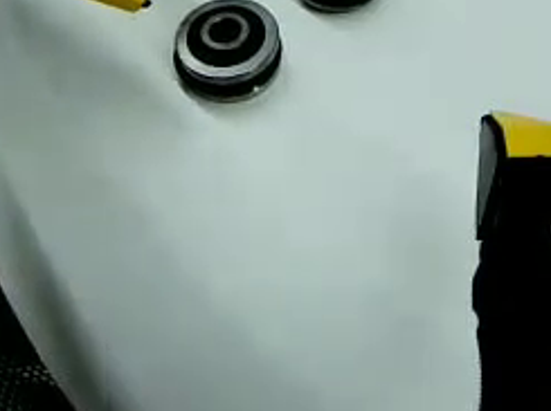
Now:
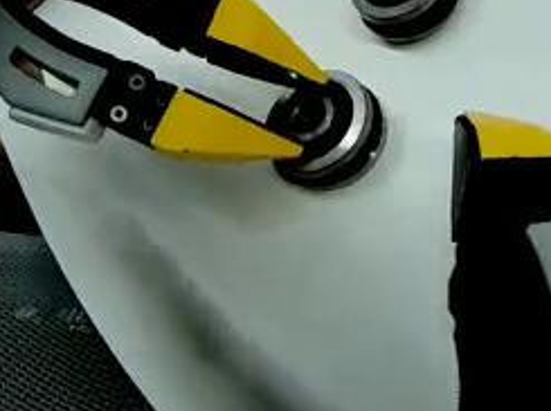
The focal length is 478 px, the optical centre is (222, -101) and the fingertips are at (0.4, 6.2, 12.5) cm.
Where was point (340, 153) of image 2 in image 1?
[232, 74]
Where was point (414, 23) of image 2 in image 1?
out of view
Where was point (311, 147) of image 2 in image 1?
[211, 54]
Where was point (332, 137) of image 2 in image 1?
[233, 56]
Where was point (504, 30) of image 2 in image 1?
[414, 32]
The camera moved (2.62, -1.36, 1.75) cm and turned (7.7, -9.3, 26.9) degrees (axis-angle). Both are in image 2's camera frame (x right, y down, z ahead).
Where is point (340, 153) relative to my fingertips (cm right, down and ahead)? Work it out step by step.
Match in image 1: (232, 74)
Lens distortion: too large to triangulate
Depth by eye ≈ 13.3 cm
Right of the camera ≈ 3.8 cm
Down from the camera ≈ 8.1 cm
From the fingertips = (right, down, depth) − fingertips = (3.8, 8.1, 13.3) − (0.4, 6.2, 12.5) = (3.4, 1.9, 0.8) cm
Between the fingers? no
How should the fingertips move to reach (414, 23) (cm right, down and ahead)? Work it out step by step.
Match in image 1: out of view, so can't triangulate
Depth by eye ≈ 16.2 cm
Right of the camera ≈ 7.1 cm
Down from the camera ≈ 4.6 cm
From the fingertips = (right, down, depth) − fingertips = (7.1, 4.6, 16.2) − (0.4, 6.2, 12.5) = (6.7, -1.6, 3.7) cm
Between the fingers? no
